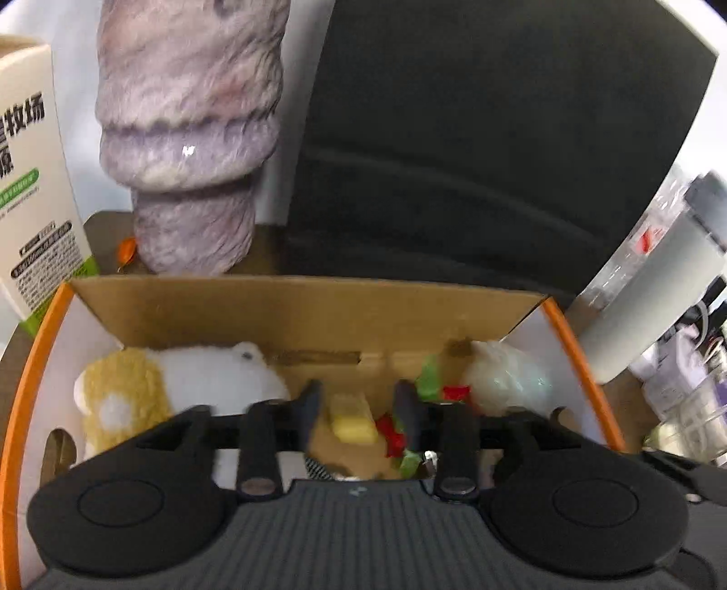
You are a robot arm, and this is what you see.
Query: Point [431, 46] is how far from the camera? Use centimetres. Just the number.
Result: 13.6
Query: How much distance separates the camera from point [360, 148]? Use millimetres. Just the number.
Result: 179
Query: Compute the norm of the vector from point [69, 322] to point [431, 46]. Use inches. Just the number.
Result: 9.7
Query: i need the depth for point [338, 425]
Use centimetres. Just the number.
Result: 19.4
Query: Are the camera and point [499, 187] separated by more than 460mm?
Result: no
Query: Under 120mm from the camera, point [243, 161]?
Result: no
